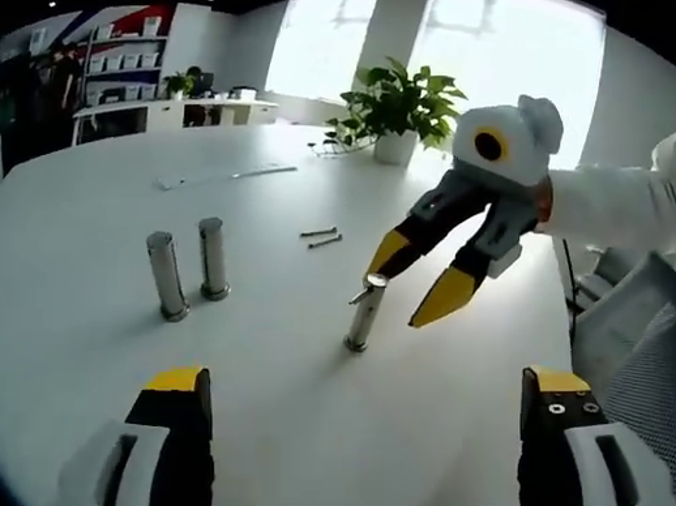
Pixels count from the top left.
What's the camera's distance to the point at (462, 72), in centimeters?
Somewhere near 194.2 centimeters.

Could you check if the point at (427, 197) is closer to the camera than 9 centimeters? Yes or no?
no

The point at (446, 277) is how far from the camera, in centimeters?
Around 17.1 centimeters.

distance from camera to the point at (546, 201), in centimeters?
Somewhere near 19.2 centimeters.

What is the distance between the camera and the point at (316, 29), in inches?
Around 111.1 inches.

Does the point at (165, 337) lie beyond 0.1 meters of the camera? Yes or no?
yes

